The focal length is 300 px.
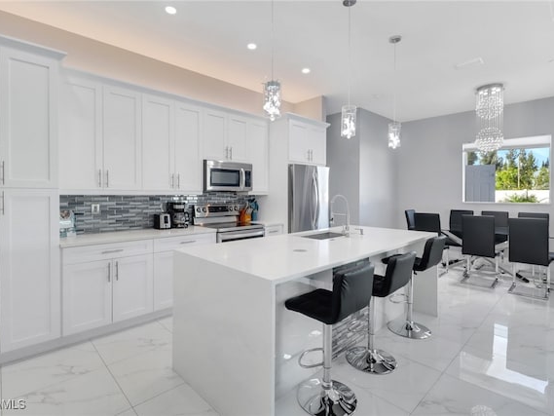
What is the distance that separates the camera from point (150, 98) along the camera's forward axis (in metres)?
3.32

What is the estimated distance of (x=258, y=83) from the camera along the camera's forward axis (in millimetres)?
4604

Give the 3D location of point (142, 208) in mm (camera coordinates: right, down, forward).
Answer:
(-1668, 1, 3620)

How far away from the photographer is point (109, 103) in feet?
9.91

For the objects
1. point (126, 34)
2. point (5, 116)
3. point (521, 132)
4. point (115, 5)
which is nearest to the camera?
point (5, 116)

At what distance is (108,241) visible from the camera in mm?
2739

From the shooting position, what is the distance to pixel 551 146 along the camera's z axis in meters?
5.24

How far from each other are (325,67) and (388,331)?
333 cm

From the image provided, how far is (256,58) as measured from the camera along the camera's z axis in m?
3.79

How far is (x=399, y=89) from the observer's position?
4838 mm

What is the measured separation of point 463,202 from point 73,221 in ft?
22.3

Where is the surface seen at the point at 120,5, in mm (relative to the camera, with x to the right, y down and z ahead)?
(-1461, -1883, 2713)

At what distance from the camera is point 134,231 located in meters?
3.38

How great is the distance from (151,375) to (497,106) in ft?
18.9

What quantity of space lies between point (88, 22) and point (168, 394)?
3524 millimetres

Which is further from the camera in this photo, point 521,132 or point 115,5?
point 521,132

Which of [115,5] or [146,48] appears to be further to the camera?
[146,48]

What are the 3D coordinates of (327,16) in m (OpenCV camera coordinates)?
(0.49, -1.87, 2.90)

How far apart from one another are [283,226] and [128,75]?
2.84 m

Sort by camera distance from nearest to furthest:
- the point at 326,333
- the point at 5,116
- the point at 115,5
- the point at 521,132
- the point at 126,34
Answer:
1. the point at 326,333
2. the point at 5,116
3. the point at 115,5
4. the point at 126,34
5. the point at 521,132

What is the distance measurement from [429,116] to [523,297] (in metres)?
4.08

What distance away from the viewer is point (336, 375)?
2.18 m

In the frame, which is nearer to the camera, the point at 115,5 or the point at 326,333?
the point at 326,333
